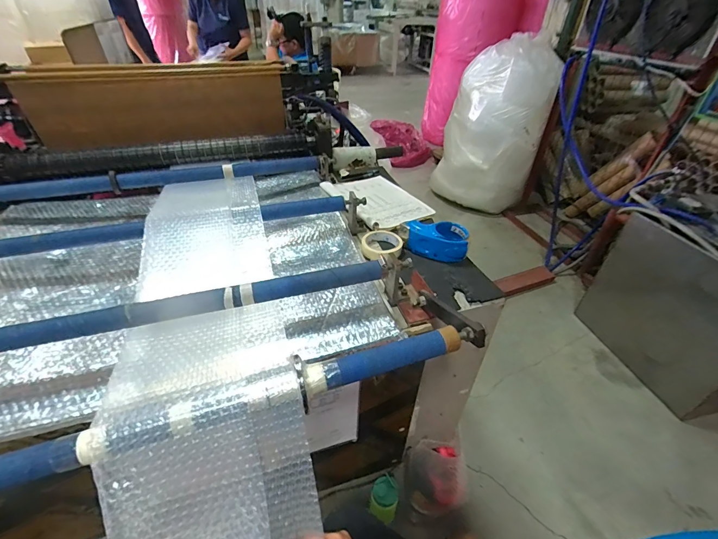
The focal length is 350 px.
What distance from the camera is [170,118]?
107.2 cm

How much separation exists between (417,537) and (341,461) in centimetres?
36.2

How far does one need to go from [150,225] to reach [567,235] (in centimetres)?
229.9

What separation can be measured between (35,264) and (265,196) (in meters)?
0.541

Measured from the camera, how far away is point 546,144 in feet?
7.638

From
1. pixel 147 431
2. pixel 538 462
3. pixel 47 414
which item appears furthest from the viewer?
pixel 538 462

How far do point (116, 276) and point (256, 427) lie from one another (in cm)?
53.4

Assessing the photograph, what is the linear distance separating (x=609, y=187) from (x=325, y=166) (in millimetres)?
1870

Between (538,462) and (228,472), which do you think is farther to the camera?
(538,462)

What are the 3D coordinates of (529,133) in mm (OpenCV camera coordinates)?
(1028, -818, 2106)

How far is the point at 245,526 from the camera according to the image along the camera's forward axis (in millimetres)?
398

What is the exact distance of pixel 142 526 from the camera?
39.1 cm

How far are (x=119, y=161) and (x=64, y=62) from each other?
106.6 cm

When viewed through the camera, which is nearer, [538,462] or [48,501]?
[48,501]

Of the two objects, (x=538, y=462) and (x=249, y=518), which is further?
(x=538, y=462)

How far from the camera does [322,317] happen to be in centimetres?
64.3

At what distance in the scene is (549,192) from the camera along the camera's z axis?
242.5cm

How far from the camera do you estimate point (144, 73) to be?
0.993 m

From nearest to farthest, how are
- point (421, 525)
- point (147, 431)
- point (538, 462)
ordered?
point (147, 431), point (421, 525), point (538, 462)

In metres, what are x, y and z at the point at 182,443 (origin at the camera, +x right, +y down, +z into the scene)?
(-0.204, 0.201, 0.403)

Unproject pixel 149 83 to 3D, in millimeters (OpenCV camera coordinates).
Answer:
(-605, -536, 1006)

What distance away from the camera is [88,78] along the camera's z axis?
0.952 metres

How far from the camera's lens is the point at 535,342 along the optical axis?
1566mm
